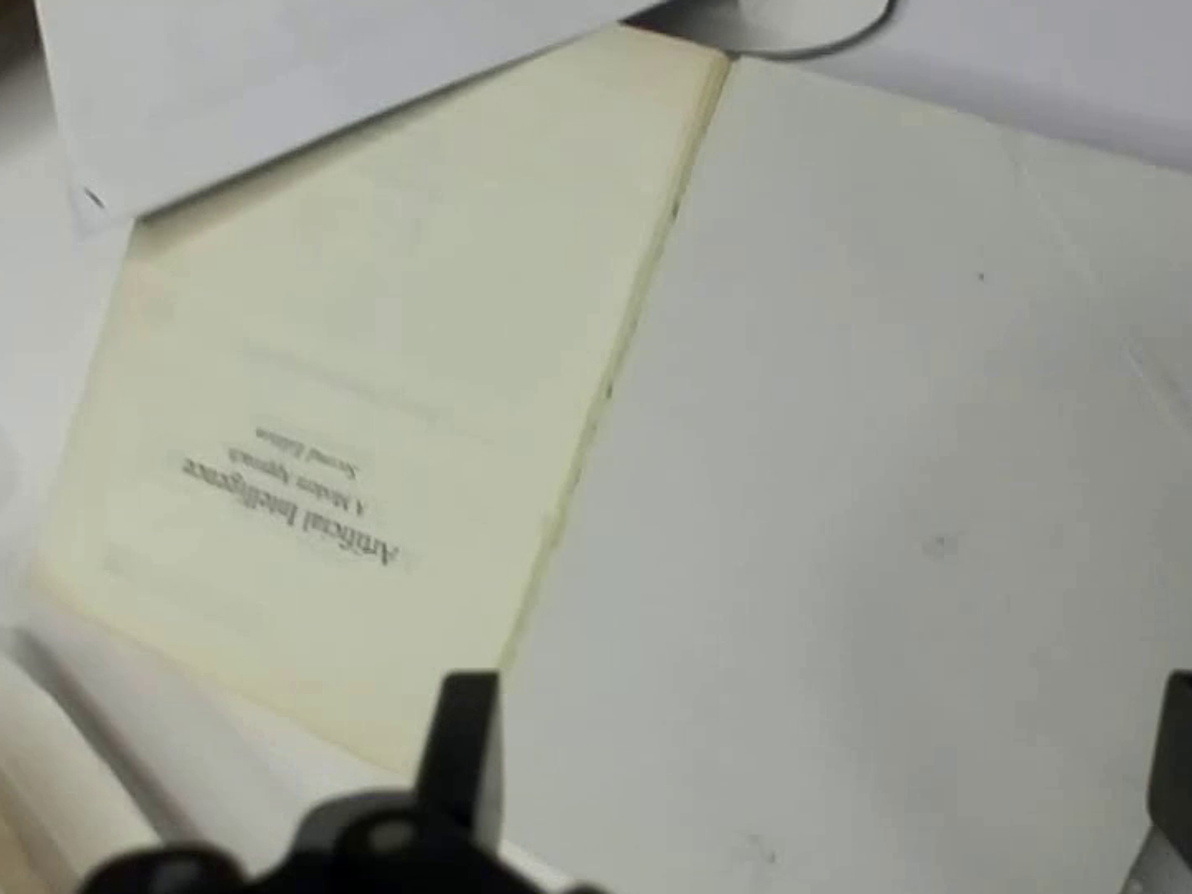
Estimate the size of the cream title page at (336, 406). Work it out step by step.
Physical span ≈ 20.6 cm
Edge pixels: (231, 693), (453, 91)
Apparent span = √((453 - 231)² + (693 - 91)²) = 642 px
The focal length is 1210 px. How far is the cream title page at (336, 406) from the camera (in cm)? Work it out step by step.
Depth = focal length × physical span / apparent span = 1210 × 20.6 / 642 = 38.8 cm
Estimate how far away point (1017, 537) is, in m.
0.316
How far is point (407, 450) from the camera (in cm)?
38.2
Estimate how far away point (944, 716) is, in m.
0.321
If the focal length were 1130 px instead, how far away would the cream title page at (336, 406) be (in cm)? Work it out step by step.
Depth = focal length × physical span / apparent span = 1130 × 20.6 / 642 = 36.3 cm
